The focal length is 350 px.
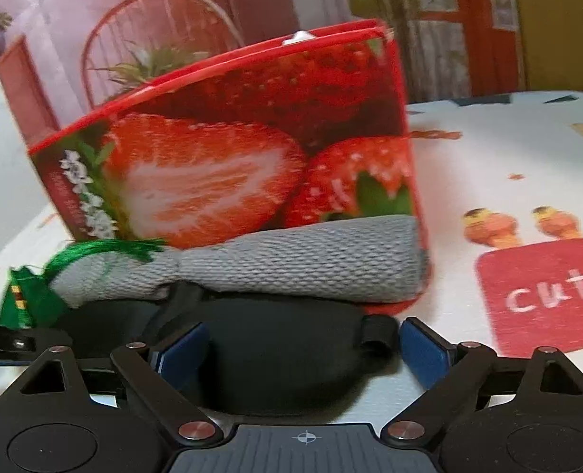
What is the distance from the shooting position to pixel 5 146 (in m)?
0.868

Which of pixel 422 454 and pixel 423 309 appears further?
pixel 423 309

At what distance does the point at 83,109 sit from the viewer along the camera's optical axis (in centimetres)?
70.8

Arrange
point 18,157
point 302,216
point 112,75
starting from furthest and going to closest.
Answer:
point 18,157 > point 112,75 > point 302,216

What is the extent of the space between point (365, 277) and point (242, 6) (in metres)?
0.585

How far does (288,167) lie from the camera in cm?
20.3

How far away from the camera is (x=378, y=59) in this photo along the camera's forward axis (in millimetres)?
155

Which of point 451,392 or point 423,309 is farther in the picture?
point 423,309

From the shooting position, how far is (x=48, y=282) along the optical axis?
0.755 ft

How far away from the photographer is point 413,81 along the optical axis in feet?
1.833

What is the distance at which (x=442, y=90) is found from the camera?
0.550m

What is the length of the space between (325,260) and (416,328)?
63 millimetres

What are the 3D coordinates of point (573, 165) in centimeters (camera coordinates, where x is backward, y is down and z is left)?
(-22.4, -6.1, -23.6)

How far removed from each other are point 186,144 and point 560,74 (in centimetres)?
61.5

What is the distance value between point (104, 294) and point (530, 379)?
242mm

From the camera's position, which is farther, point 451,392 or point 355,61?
point 355,61

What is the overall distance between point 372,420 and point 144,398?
0.093 meters

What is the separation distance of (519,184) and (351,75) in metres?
0.159

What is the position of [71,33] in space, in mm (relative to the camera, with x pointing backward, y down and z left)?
(-592, -462, 504)

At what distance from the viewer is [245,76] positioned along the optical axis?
17.5cm

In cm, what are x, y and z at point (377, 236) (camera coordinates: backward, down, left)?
(-16.5, 0.0, -4.1)

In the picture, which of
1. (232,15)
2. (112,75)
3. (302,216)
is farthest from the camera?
(112,75)

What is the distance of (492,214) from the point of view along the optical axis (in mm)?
205
